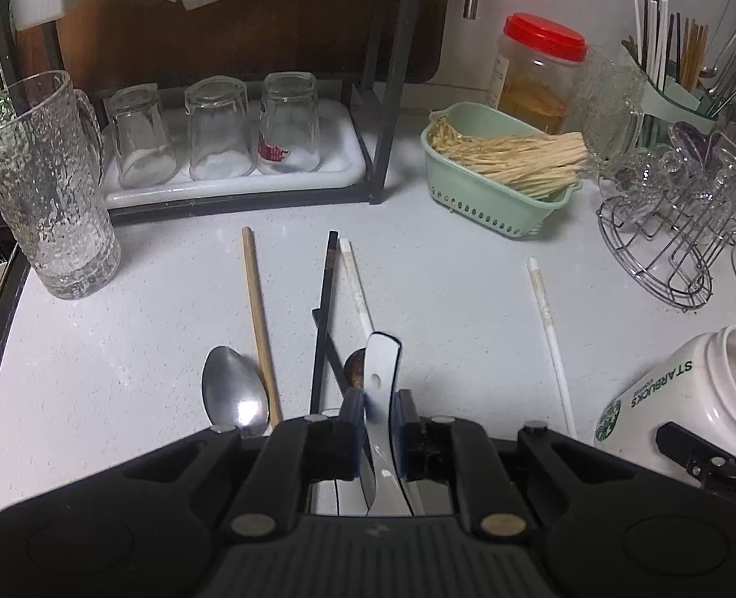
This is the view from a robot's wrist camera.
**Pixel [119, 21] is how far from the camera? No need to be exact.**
about 0.26 meters

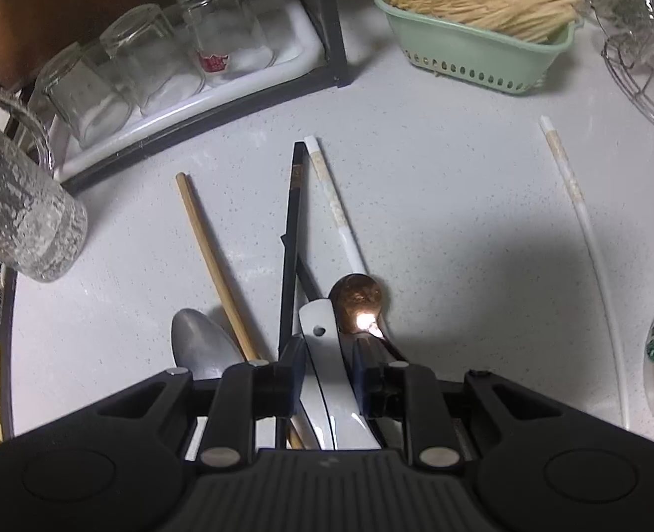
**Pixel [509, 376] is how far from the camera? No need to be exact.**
about 0.16 meters

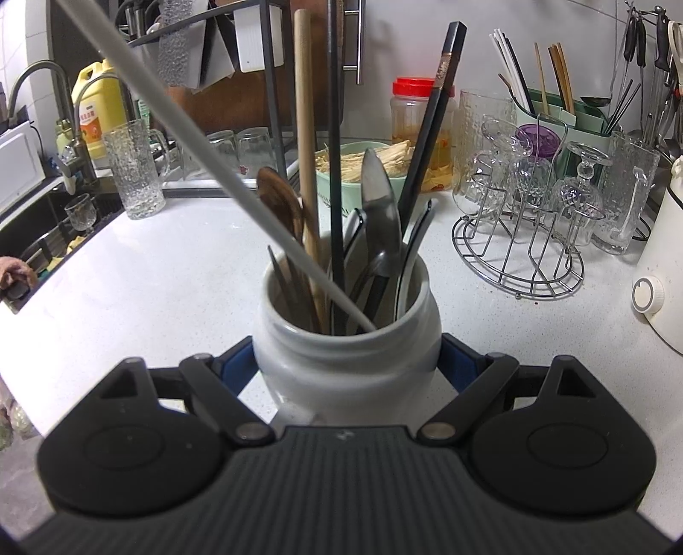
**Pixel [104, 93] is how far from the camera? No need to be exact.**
about 0.58 meters

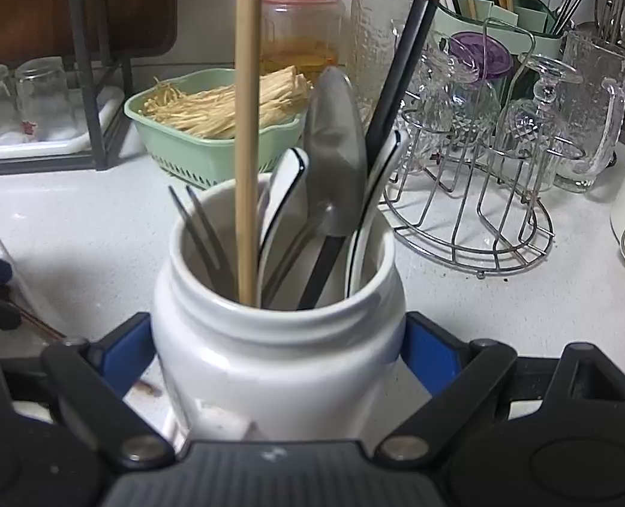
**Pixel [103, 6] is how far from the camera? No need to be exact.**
about 0.34 meters

